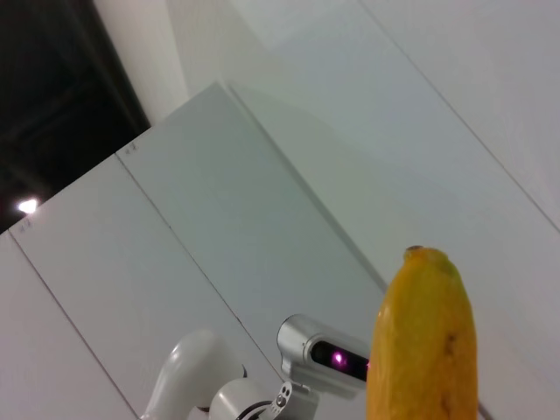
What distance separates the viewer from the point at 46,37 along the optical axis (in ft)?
8.95

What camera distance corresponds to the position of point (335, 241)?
1454mm

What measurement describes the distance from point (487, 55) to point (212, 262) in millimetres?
1029

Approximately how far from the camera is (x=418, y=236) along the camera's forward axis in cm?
101.7

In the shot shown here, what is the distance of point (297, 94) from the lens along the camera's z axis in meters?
1.06

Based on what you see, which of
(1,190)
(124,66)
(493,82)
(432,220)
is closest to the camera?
(493,82)

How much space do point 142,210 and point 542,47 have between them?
1166 millimetres

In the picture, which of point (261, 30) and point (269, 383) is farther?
point (269, 383)

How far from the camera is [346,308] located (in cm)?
143.8

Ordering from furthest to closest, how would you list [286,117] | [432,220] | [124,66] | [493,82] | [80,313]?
[124,66] > [80,313] > [286,117] > [432,220] > [493,82]

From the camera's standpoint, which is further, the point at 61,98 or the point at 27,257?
the point at 61,98

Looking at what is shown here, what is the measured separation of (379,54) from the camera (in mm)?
730

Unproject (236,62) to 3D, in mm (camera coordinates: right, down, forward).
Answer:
(-116, -354, 1254)

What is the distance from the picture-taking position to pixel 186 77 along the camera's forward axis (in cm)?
171.0

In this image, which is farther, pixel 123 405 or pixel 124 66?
pixel 124 66

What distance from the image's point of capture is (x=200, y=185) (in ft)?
4.83

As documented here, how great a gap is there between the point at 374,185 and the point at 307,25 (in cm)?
33.9

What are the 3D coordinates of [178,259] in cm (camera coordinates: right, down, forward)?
(-29.3, 13.0, 145.5)

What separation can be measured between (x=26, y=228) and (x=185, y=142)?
490 mm

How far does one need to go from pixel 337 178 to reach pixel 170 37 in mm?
745

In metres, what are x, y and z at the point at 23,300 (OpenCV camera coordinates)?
(-0.706, 0.238, 1.439)

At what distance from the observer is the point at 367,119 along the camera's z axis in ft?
2.89

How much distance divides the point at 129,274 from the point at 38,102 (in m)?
2.15
